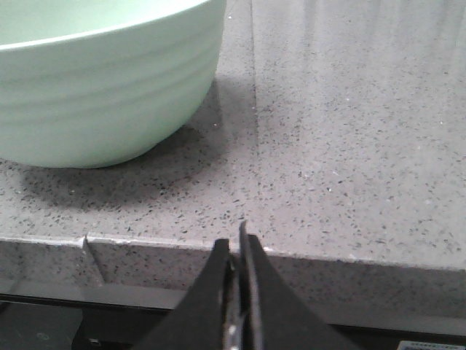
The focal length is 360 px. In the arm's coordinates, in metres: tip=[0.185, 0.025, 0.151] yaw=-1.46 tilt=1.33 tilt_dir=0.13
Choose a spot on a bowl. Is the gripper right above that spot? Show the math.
Bowl: pixel (102, 95)
Going straight down, the gripper lands at: (250, 338)
Gap right in the image ≈ -0.058 m
Gap up in the image ≈ 0.076 m
Image right, in the arm's axes = (cos(yaw), sin(yaw)) = (cos(-1.46), sin(-1.46)) = (0.111, -0.994)
Image up, in the arm's axes = (-sin(yaw), cos(yaw)) = (0.994, 0.111)
Move = gap right · image right + gap up · image up = -0.058 · (0.111, -0.994) + 0.076 · (0.994, 0.111) = (0.069, 0.066) m
Target = tip + move = (0.185, 0.025) + (0.069, 0.066) = (0.254, 0.091) m
Distance to move = √(0.069² + 0.066²) = 0.095 m
Lined up (within 0.02 m)? 0.095 ≥ 0.02, so no
